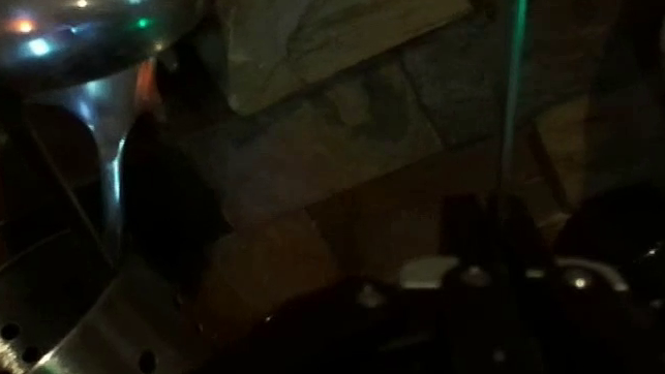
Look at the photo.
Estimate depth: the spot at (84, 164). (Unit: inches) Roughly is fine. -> ~12 inches
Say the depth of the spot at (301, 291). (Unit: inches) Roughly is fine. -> ~13 inches
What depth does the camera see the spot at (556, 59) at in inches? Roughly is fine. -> ~11 inches
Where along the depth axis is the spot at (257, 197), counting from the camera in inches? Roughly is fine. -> ~13 inches
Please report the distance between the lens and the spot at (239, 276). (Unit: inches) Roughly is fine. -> ~13 inches
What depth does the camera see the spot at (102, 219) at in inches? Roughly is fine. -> ~12 inches
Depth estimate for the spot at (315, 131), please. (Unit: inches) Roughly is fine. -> ~12 inches
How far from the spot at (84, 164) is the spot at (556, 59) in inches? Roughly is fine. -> ~7 inches
